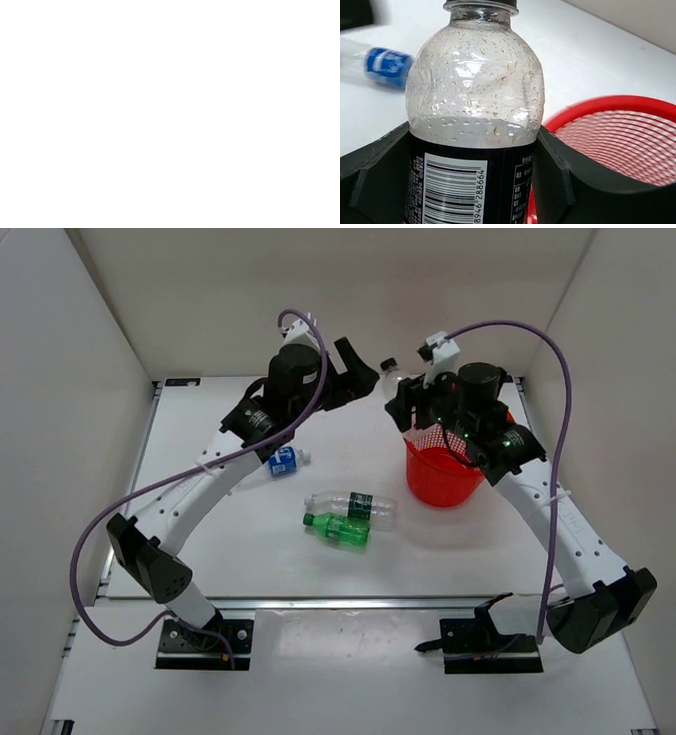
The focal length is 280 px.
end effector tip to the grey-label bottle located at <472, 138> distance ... 4.0 cm
